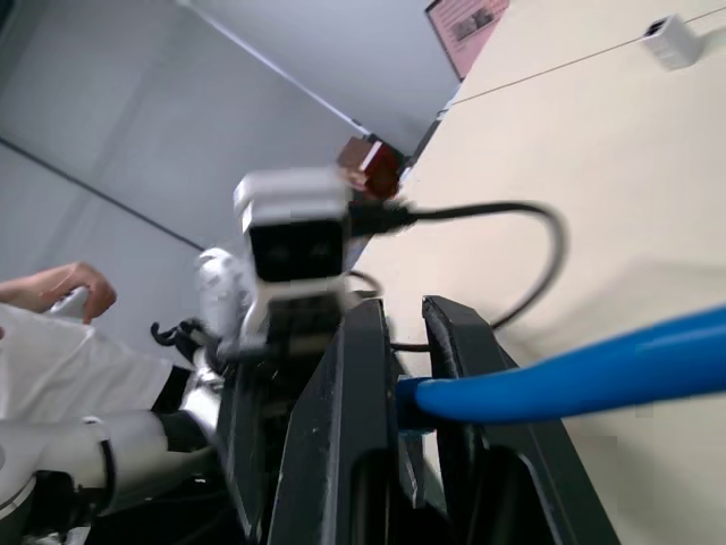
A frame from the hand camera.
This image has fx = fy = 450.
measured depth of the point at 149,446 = 12.3 inches
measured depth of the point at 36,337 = 35.1 inches
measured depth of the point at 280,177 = 7.1 inches
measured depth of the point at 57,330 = 35.8 inches
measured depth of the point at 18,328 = 34.8 inches
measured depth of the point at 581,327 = 10.4 inches
